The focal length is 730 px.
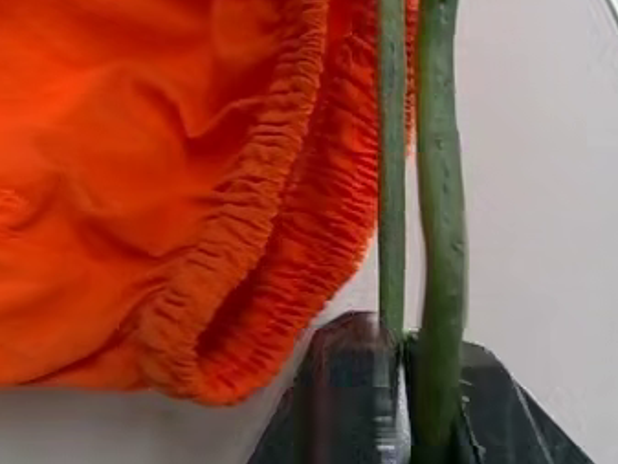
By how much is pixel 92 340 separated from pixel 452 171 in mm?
82

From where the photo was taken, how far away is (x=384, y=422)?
6.6 cm

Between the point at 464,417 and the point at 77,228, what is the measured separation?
98 millimetres

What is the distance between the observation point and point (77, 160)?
147mm

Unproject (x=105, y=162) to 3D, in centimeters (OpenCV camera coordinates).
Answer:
(-4.1, -1.4, 14.9)

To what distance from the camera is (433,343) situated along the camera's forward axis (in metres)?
0.068

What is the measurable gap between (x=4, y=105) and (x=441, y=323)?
126 mm

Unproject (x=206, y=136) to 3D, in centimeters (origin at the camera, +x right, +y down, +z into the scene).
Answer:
(-2.1, -2.0, 15.6)

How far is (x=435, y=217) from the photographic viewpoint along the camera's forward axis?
0.070m

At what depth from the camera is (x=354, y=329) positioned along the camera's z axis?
7.9 cm

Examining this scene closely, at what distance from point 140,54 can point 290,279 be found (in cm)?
7.4

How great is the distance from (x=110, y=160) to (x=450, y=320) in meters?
0.100

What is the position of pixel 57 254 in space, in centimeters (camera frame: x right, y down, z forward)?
(-4.7, 0.4, 13.8)

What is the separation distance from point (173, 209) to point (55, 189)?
0.074ft

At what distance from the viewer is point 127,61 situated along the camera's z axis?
6.53 inches

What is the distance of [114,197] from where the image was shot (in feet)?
0.478

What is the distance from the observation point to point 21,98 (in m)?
0.162

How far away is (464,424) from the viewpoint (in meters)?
0.066
